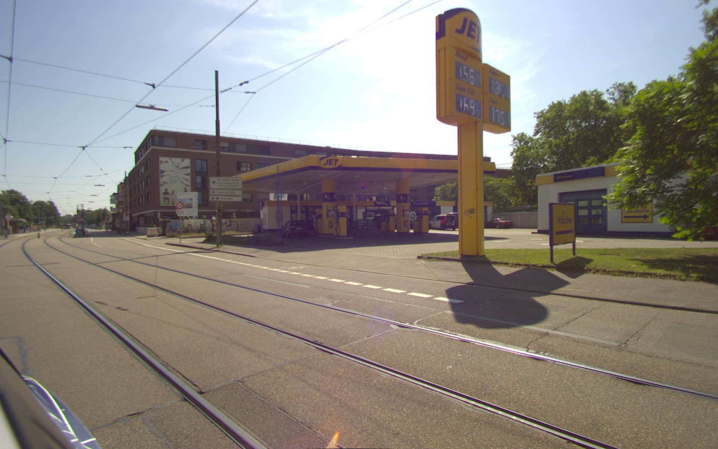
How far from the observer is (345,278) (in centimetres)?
1043

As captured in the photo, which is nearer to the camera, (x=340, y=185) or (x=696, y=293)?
(x=696, y=293)

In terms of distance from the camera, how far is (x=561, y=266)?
10.2m

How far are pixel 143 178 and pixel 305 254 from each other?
6772 centimetres

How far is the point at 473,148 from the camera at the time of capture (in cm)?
1261

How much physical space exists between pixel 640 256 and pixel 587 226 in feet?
55.8

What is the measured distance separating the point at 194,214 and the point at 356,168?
30.8m

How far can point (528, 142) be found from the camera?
5885 centimetres

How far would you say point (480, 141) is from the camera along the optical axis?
12.5 metres

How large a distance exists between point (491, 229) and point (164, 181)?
178 ft

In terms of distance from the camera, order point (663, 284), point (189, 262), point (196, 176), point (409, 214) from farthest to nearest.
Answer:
1. point (196, 176)
2. point (409, 214)
3. point (189, 262)
4. point (663, 284)

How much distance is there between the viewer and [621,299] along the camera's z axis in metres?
6.73

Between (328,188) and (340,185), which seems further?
(340,185)

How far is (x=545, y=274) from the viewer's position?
9.70 meters

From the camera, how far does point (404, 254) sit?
17.2 meters

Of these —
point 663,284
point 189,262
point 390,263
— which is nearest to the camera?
point 663,284

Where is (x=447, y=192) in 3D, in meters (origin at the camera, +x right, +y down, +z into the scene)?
(14.52, -4.58, 57.47)

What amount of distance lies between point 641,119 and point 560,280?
6.08 m

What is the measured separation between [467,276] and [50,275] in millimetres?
13350

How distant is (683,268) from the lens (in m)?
8.75

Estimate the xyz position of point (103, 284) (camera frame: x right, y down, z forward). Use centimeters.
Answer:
(-666, 158, 992)

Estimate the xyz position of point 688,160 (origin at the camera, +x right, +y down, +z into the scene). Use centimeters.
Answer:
(893, -162, 995)
